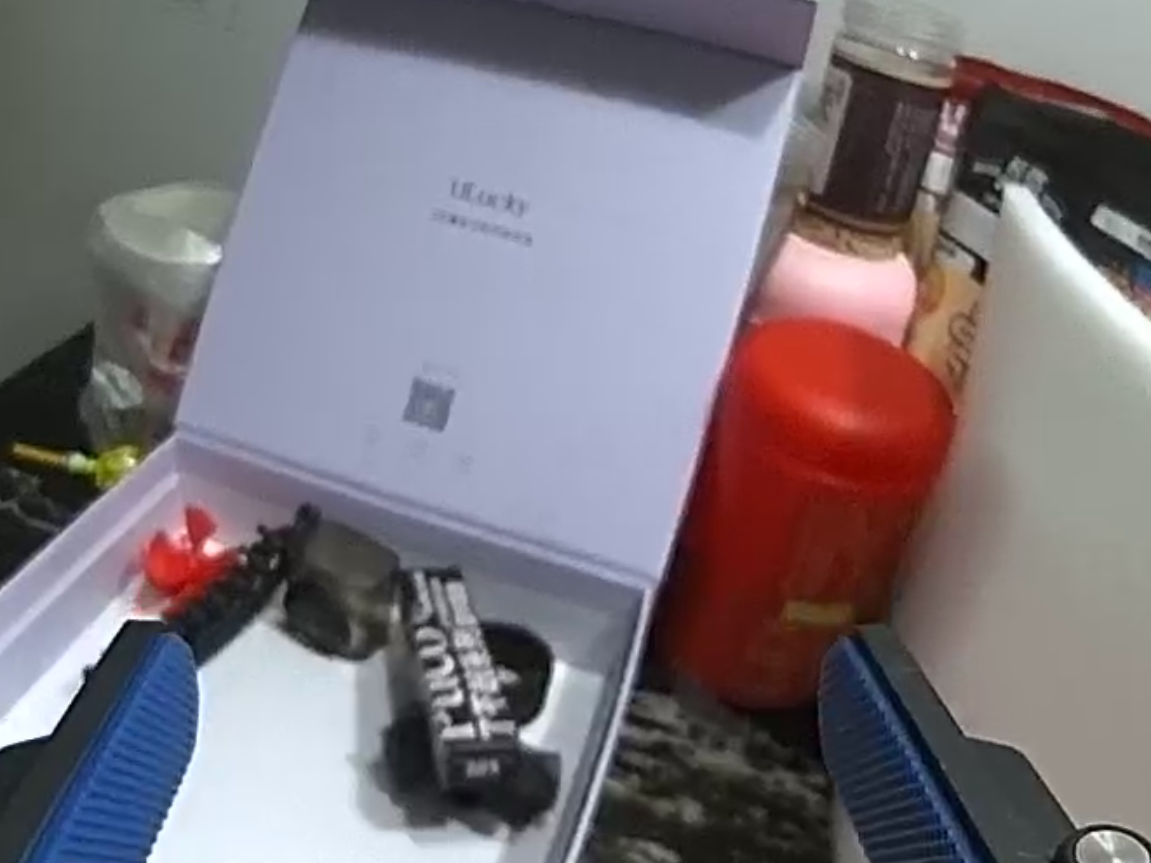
1. What width must the gripper clear to close on the red canister?
9.0 centimeters
2. Estimate the actual length of the red canister.
16.9 centimeters
